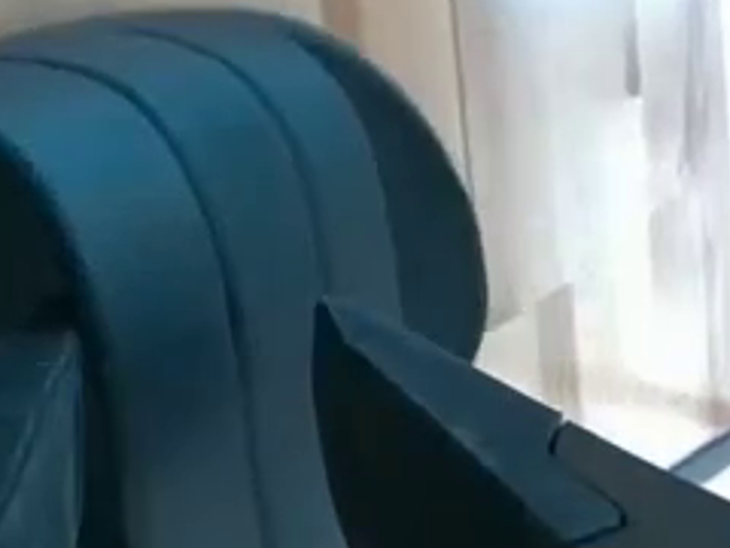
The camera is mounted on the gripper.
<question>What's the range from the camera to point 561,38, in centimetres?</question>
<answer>28.3 cm.</answer>
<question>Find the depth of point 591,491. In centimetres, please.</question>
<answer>7.3 cm.</answer>
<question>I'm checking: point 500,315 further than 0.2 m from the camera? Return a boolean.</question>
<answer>True</answer>
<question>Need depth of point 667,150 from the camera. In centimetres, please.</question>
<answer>33.9 cm.</answer>
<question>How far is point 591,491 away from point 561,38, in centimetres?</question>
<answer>22.8 cm.</answer>
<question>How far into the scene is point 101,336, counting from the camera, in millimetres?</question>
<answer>109 mm.</answer>
